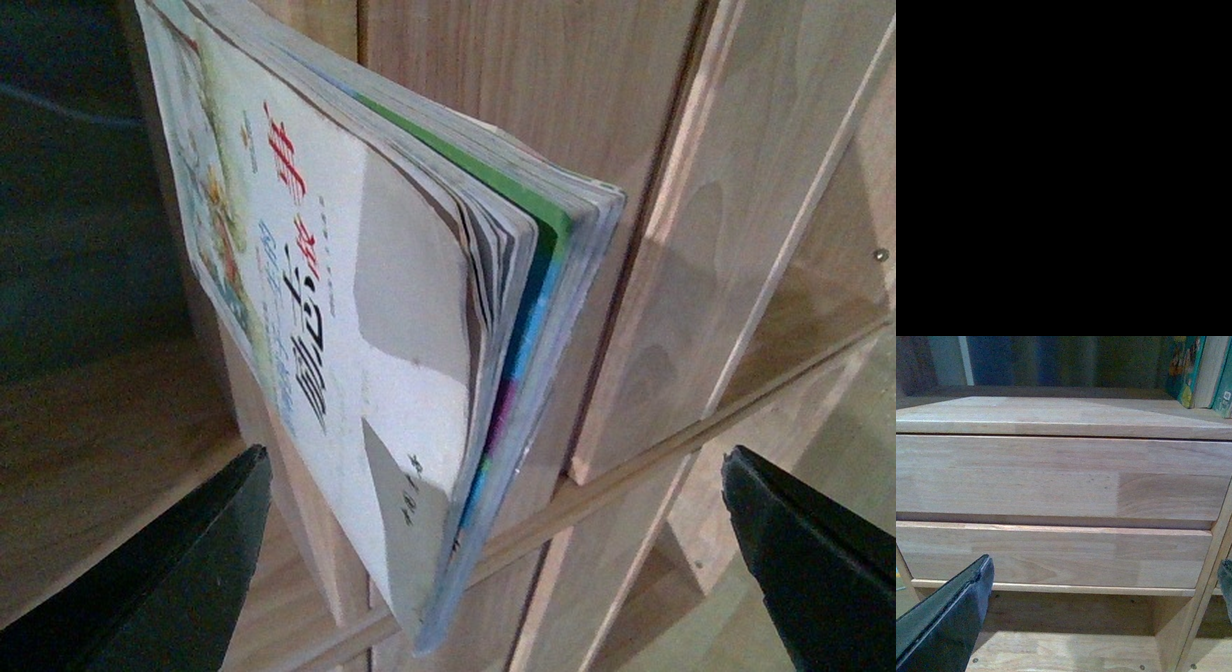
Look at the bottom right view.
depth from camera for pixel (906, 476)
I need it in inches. That's 18.1 inches.
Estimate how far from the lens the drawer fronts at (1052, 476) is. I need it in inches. Maybe 17.0 inches.
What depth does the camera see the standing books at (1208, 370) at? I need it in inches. Its depth is about 16.8 inches.
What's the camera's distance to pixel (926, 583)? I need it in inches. About 23.2 inches from the camera.
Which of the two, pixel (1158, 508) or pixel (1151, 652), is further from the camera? I'd go with pixel (1151, 652).
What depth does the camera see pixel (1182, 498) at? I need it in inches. Pixel (1182, 498) sits about 16.9 inches away.
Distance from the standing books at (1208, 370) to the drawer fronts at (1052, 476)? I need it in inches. Roughly 11.5 inches in a straight line.
